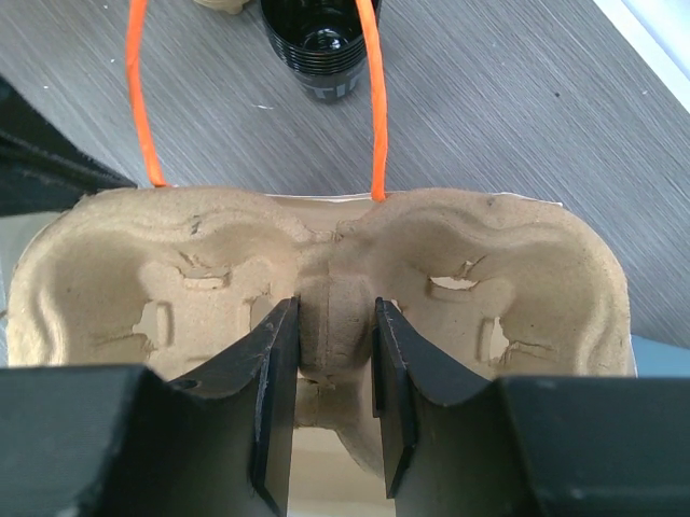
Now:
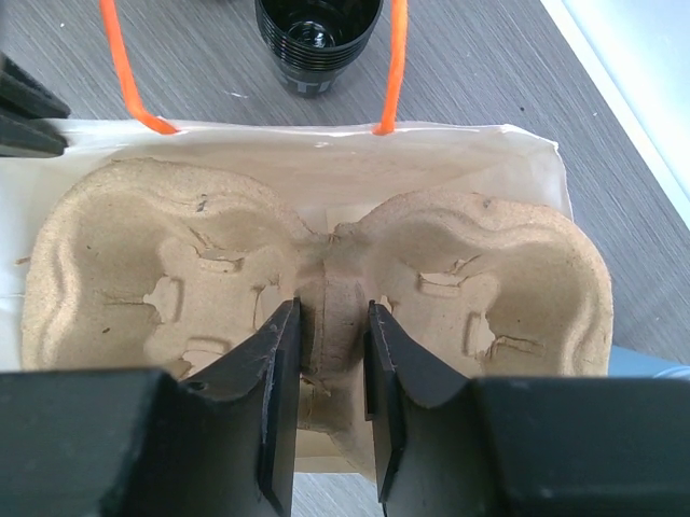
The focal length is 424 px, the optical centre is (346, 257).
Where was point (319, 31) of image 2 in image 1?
[334, 38]
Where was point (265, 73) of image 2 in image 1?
[289, 84]
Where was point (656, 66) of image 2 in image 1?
out of view
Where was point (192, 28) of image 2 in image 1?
[221, 49]
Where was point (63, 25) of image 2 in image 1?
[113, 60]
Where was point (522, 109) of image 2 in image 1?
[557, 95]
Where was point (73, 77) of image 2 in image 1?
[121, 104]
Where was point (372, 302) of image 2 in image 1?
moved
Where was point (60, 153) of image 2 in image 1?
moved
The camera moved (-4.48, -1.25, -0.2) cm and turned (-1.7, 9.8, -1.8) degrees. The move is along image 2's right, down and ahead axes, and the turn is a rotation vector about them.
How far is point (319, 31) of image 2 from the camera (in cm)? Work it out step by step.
Match in image 1: (334, 38)
Lens distortion: small
Corrected for the turn = (334, 38) rotated by (1.7, -9.8, 1.8) degrees = (267, 16)
Parallax in x = 267 - 319 = -52 px
Pixels from centre = 267 - 346 = -79 px
Depth = (focal length * move right - pixels from centre * move ahead) / parallax = (424 * (-4.48) - (-79) * (-0.2)) / (-52) = (-1899.52 - 15.8) / (-52) = -1915.32 / (-52) = 36.8 cm
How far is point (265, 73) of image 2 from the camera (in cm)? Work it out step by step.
Match in image 1: (289, 84)
Lens distortion: small
Corrected for the turn = (289, 84) rotated by (1.7, -9.8, 1.8) degrees = (217, 59)
Parallax in x = 217 - 265 = -48 px
Pixels from centre = 217 - 346 = -129 px
Depth = (focal length * move right - pixels from centre * move ahead) / parallax = (424 * (-4.48) - (-129) * (-0.2)) / (-48) = (-1899.52 - 25.8) / (-48) = -1925.32 / (-48) = 40.1 cm
